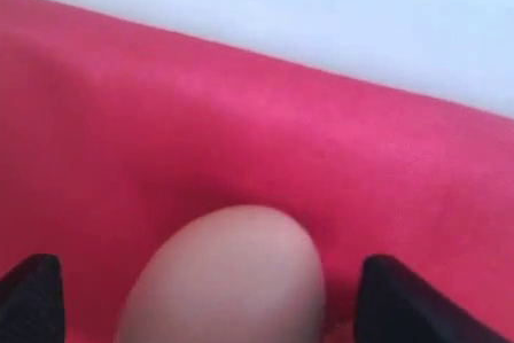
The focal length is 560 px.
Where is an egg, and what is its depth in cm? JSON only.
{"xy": [220, 317], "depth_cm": 10.5}
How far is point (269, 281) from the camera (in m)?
0.109
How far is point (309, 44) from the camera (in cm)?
13.8
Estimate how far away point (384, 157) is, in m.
0.127
